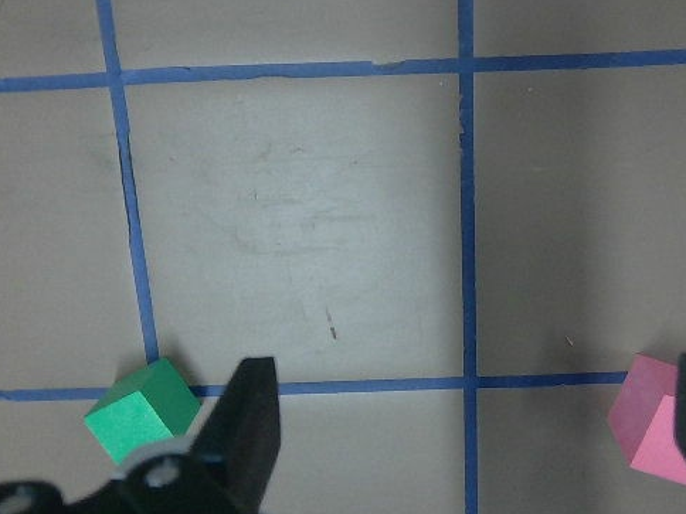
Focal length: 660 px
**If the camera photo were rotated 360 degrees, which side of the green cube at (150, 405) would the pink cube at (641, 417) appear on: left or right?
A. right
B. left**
A

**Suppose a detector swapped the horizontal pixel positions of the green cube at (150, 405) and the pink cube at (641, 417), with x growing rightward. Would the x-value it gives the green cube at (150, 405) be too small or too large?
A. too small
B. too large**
B

